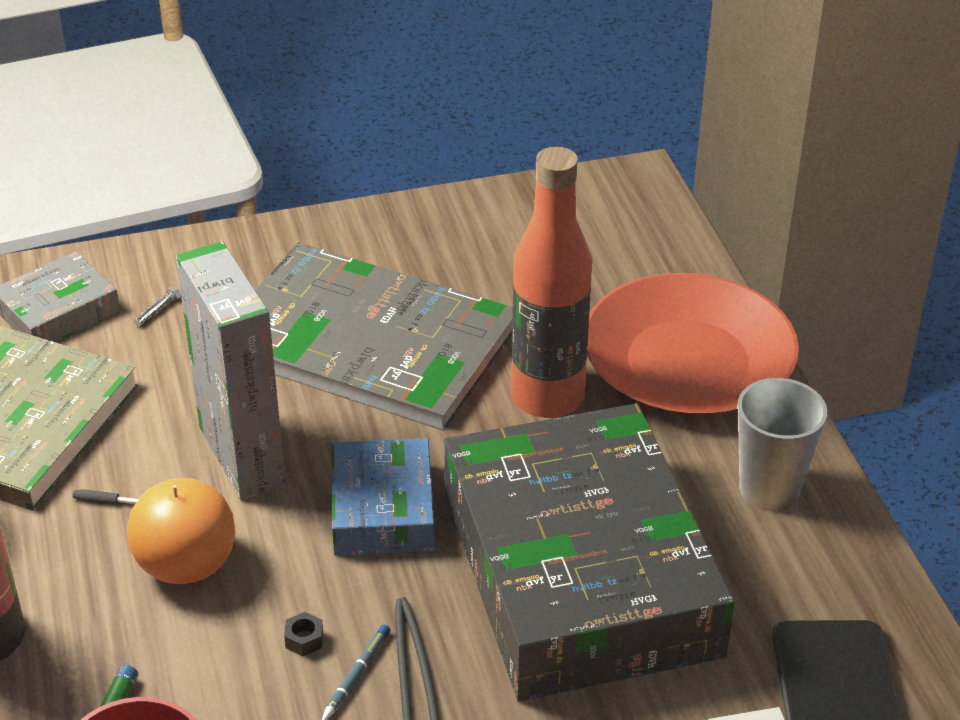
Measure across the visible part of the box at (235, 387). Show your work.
Actual size ≈ 19.7 cm
Endpoints: (216, 243), (251, 497)
Apparent size = √((251 - 216)² + (497 - 243)²) = 256 px
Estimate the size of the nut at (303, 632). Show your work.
Actual size ≈ 3.1 cm
Endpoints: (303, 612), (303, 655)
Apparent size = 655 - 612 = 43 px
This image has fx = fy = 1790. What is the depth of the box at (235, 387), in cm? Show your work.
Depth = focal length × actual size / apparent size = 1790 × 19.7 / 256 = 137.7 cm
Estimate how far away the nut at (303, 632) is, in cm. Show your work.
Depth = focal length × actual size / apparent size = 1790 × 3.1 / 43 = 129.0 cm
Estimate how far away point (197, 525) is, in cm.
126.2
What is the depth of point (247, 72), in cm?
343.0
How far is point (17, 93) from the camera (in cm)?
253.9
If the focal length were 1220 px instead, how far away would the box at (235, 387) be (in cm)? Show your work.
Depth = focal length × actual size / apparent size = 1220 × 19.7 / 256 = 93.9 cm
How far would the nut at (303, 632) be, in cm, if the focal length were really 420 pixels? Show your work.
Depth = focal length × actual size / apparent size = 420 × 3.1 / 43 = 30.3 cm
